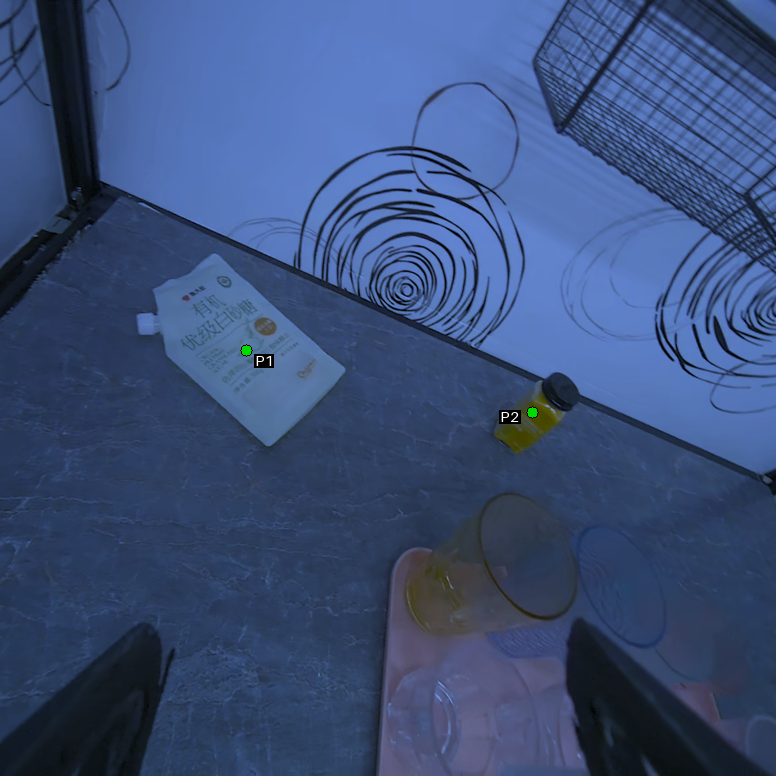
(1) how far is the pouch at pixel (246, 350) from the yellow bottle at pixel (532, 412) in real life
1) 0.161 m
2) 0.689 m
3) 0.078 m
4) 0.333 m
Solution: 4)
